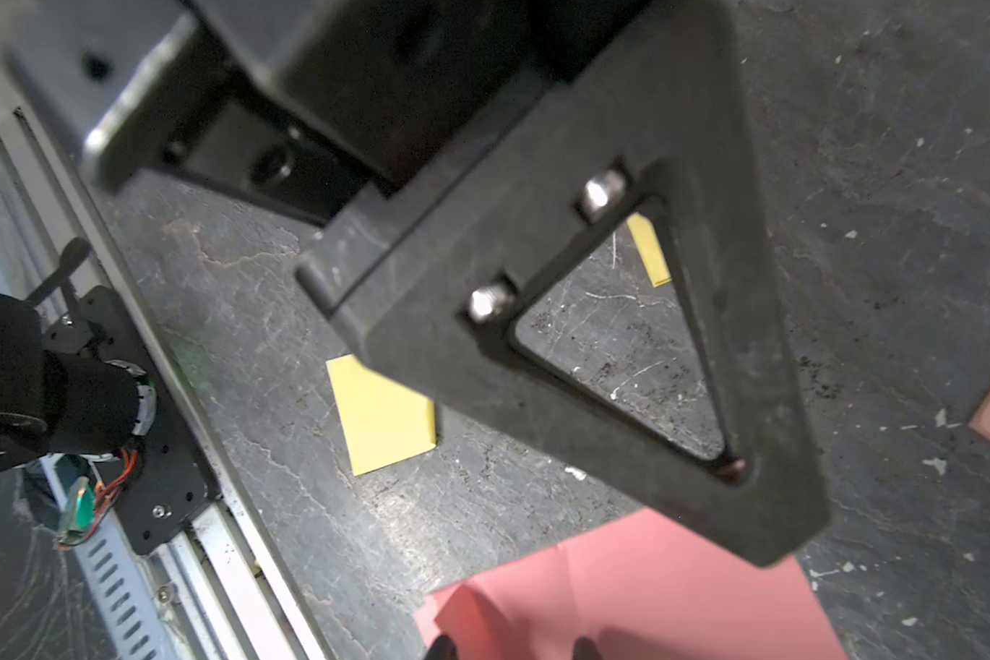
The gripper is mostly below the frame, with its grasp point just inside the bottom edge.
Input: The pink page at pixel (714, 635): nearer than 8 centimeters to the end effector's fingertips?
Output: Yes
